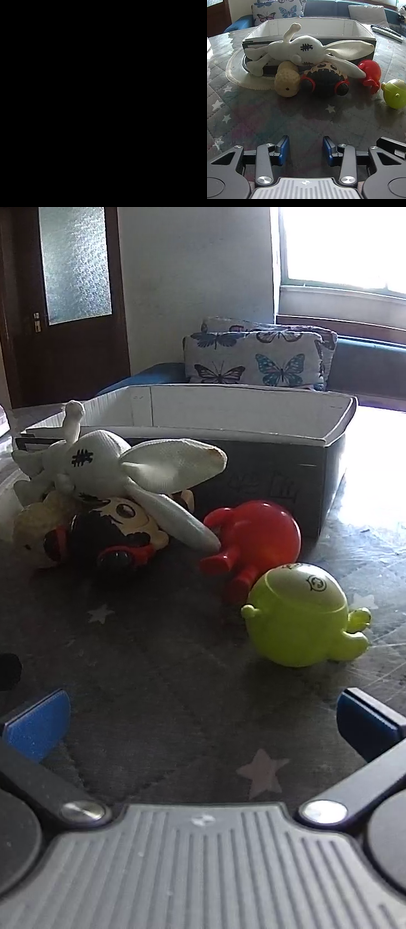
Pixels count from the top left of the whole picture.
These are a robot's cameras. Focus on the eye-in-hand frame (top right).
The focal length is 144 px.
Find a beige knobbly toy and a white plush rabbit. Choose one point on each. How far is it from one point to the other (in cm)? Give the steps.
Beige knobbly toy: pixel (287, 78), depth ≈ 20.0 cm
White plush rabbit: pixel (305, 51), depth ≈ 20.4 cm
Gap across the image ≈ 5.0 cm
Depth gap = 20.4 - 20.0 = 0.4 cm
Straight-line distance = √(gap across the image² + depth gap²) = √(5.0² + 0.4²) = 5.0 cm
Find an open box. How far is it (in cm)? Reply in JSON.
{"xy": [309, 26], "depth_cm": 39.6}
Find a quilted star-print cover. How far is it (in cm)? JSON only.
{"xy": [209, 122], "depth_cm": 19.1}
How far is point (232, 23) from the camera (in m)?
1.615
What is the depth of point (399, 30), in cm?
176.9
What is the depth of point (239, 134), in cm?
18.0
